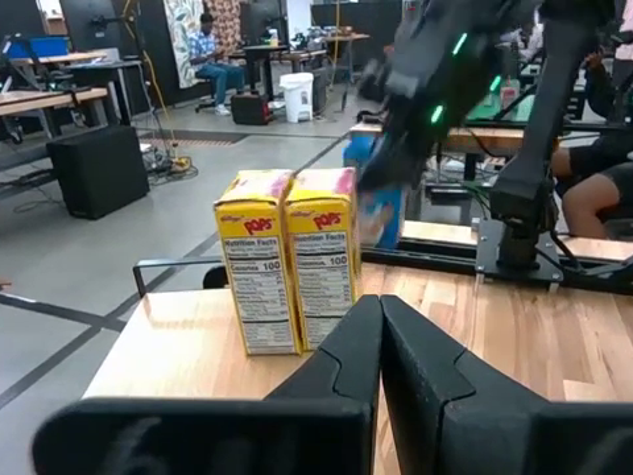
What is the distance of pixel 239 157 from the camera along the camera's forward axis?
453.6cm

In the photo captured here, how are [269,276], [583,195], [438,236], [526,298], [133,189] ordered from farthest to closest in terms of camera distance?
[133,189]
[583,195]
[438,236]
[526,298]
[269,276]

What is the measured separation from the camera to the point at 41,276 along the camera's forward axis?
8.432ft

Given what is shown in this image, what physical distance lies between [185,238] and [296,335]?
9.045ft

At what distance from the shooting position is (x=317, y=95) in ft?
18.957

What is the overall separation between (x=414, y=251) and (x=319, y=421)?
72.7cm

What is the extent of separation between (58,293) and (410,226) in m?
2.242

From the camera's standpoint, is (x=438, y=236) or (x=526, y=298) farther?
(x=438, y=236)

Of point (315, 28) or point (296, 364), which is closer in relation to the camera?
point (296, 364)

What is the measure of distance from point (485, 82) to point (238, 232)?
0.953 feet

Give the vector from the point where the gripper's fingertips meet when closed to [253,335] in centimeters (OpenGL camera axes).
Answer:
(-6.3, -5.2, -20.6)

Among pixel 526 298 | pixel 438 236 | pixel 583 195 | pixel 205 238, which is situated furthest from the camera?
pixel 205 238

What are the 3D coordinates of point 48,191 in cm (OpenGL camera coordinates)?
(-235.7, 40.0, -389.5)

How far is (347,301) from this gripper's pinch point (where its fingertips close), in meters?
0.190

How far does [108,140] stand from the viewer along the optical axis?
3.296 metres

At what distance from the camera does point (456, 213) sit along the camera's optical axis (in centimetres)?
249.9

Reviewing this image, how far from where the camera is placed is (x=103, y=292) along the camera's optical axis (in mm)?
2370

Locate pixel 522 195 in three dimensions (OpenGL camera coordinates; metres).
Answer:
(0.288, 0.058, -0.578)

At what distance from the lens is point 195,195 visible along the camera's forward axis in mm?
3625

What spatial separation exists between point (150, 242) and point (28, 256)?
0.746m

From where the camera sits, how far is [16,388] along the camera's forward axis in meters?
1.750

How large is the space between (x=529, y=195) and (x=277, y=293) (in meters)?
0.435

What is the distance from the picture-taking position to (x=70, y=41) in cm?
410.1

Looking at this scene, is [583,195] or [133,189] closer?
[583,195]

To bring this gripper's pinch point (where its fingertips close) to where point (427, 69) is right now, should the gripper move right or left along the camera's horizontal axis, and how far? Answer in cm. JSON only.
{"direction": "right", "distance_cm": 8.2}

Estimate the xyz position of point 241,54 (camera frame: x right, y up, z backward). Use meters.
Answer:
(-0.964, 2.381, -5.642)

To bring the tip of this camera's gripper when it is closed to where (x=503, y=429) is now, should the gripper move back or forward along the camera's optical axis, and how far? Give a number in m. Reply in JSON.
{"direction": "back", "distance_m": 0.067}
